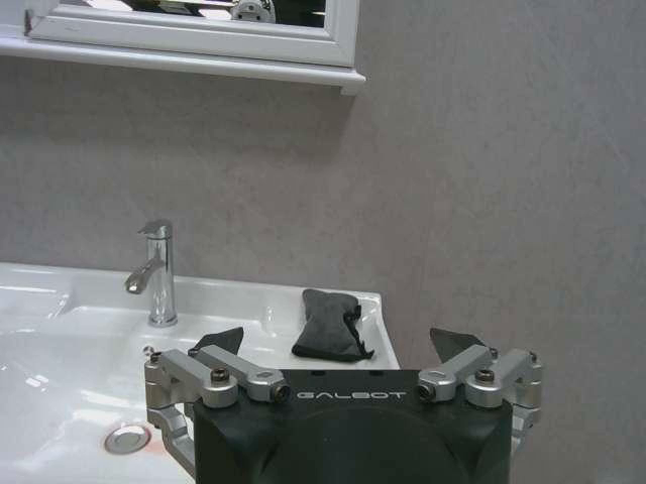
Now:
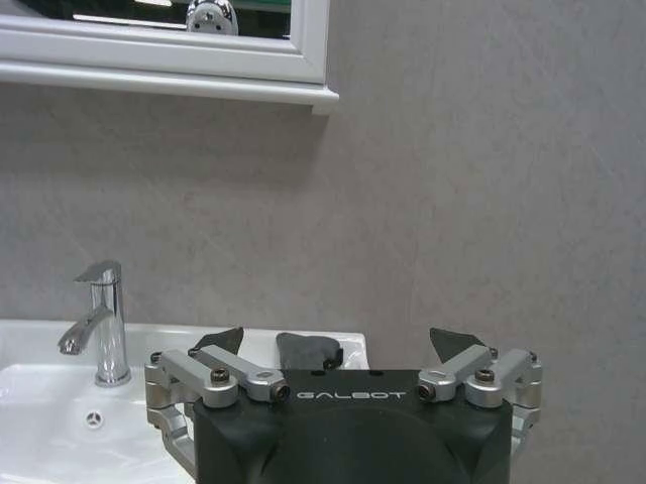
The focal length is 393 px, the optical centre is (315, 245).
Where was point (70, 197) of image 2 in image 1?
[128, 164]
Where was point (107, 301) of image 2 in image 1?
[160, 254]
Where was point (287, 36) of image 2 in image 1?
[321, 25]
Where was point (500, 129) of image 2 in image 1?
[514, 111]
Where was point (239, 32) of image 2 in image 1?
[277, 21]
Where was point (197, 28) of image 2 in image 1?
[240, 18]
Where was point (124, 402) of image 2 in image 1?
[172, 340]
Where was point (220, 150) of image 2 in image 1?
[258, 126]
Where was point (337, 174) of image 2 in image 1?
[361, 150]
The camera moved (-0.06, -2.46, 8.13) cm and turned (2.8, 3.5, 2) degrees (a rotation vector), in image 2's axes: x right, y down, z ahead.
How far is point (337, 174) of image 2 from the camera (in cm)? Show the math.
Match in image 1: (361, 150)
Lens distortion: small
Corrected for the turn = (361, 150) rotated by (-2.8, -3.5, -2) degrees = (333, 169)
Disparity in y = 169 − 174 = -5 px, too small to triangulate
Estimated depth ≈ 63.4 cm
